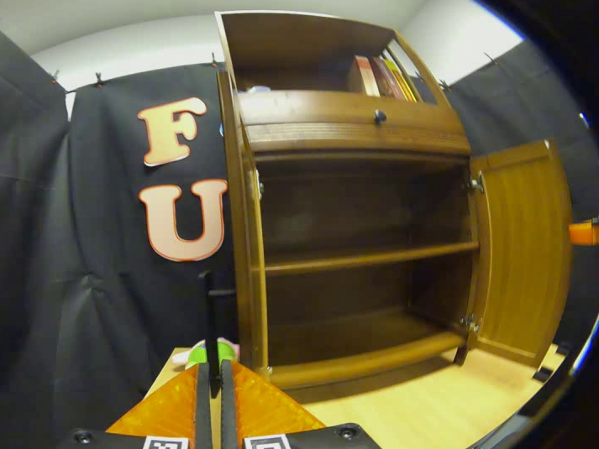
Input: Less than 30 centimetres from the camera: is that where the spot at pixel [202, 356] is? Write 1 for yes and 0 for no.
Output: 0
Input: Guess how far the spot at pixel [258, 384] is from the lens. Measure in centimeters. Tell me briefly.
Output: Roughly 10.1 centimetres from the viewpoint.
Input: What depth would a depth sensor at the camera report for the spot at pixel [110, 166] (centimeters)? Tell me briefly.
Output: About 83.3 centimetres from the camera.
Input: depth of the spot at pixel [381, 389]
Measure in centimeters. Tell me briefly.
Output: About 56.9 centimetres from the camera.
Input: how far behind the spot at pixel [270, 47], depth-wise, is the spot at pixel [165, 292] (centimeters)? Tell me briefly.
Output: Around 16.0 centimetres, I think.
